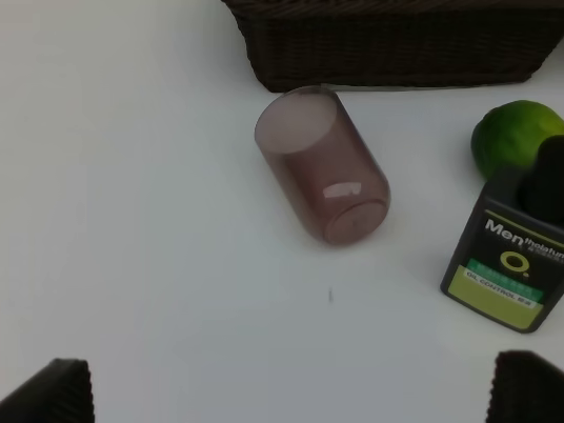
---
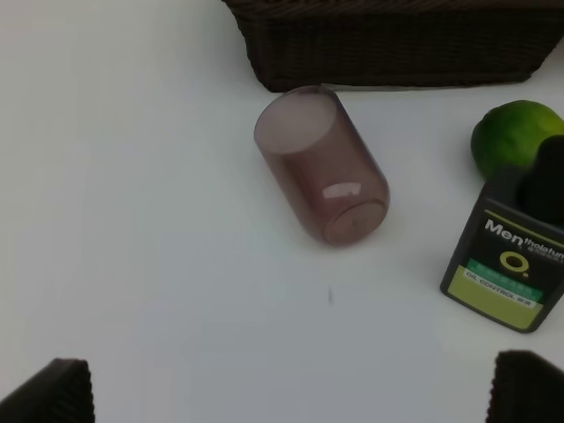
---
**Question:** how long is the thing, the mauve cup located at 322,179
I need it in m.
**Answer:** approx. 0.113 metres

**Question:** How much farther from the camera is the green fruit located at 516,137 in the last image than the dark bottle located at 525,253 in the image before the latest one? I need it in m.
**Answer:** 0.096 metres

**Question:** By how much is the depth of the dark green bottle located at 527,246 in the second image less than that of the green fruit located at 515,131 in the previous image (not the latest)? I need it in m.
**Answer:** 0.102 metres

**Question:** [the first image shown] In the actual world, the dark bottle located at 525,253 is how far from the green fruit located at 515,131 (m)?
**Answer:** approx. 0.130 metres

